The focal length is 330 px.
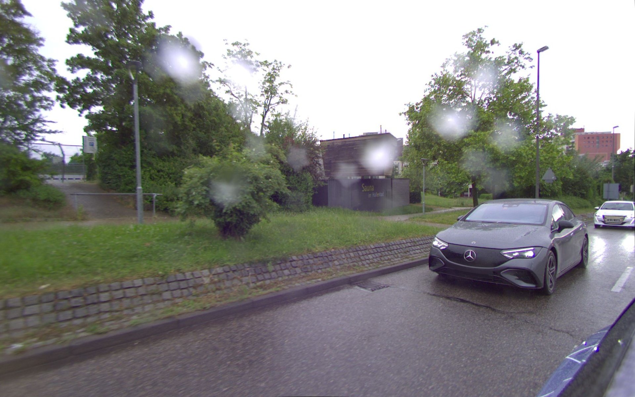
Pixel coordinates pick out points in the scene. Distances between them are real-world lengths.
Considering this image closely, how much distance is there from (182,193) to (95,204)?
10.0 meters

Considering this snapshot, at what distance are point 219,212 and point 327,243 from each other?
2.26 meters

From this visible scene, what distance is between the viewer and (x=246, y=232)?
6.77 m

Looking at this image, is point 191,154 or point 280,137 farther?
point 280,137

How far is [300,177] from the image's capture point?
19834mm

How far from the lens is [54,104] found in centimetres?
1474

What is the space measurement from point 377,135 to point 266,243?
82.0 feet

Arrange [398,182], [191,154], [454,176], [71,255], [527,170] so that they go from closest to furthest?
[71,255]
[191,154]
[527,170]
[454,176]
[398,182]

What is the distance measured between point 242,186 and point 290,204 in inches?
550

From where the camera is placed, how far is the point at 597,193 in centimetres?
3360

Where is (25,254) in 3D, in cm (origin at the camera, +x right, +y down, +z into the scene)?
(-355, 72, 406)

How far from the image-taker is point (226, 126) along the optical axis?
68.1 ft

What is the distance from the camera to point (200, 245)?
5.54 m

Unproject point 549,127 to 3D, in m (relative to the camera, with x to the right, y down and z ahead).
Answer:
(17.52, -4.76, 24.32)

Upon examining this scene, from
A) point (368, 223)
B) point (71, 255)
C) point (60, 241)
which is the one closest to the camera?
point (71, 255)

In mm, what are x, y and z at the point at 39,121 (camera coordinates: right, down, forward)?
(-11184, -2860, 13424)

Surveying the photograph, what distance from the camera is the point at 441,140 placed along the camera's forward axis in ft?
94.1

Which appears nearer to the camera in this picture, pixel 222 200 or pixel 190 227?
pixel 222 200

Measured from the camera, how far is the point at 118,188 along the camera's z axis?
49.3 ft

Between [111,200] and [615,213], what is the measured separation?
24.4m

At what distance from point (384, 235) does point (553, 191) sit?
1096 inches

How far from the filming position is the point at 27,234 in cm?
527

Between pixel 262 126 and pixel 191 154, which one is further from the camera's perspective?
pixel 262 126
